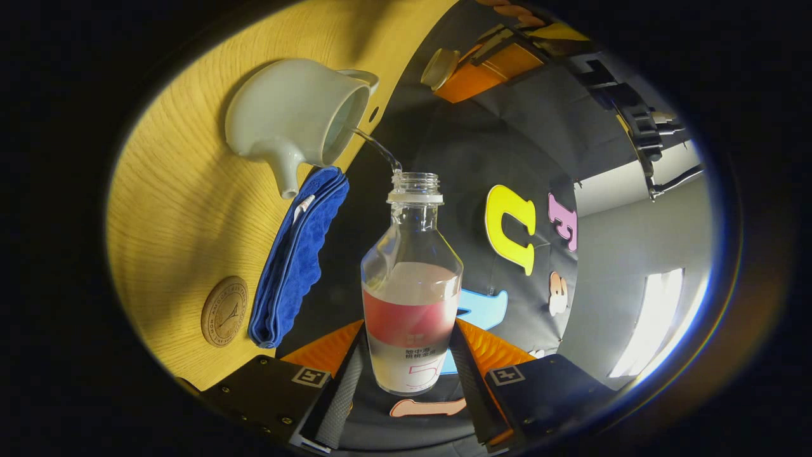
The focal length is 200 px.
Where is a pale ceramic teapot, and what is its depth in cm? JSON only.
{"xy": [297, 106], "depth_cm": 6.7}
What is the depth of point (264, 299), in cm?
18.8
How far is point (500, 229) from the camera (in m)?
0.642
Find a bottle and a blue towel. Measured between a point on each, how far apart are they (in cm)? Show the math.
Bottle: pixel (410, 264), depth ~ 9.3 cm
Blue towel: pixel (292, 273), depth ~ 23.3 cm
Offset across the image ~ 15.8 cm
Depth offset = 23.3 - 9.3 = 14.0 cm
Straight-line distance = sqrt(offset across the image**2 + depth offset**2) = sqrt(15.8**2 + 14.0**2) = 21.1 cm
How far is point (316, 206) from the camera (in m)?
0.270
